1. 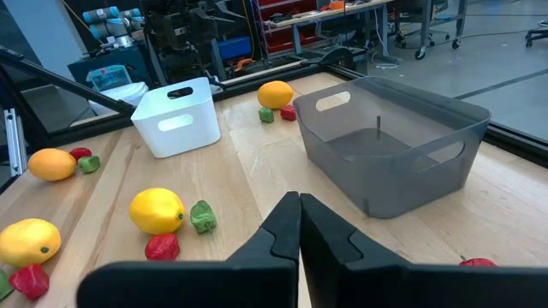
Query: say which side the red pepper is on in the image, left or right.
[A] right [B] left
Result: B
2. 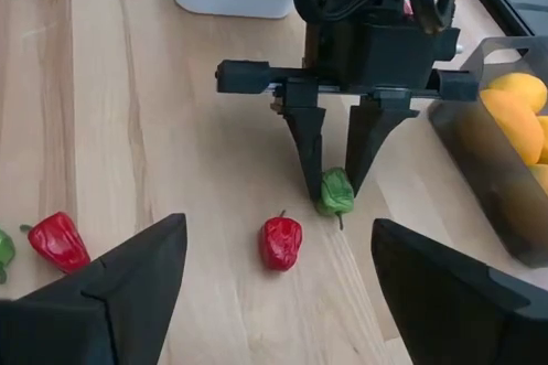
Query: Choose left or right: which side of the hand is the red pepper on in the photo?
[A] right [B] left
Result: B
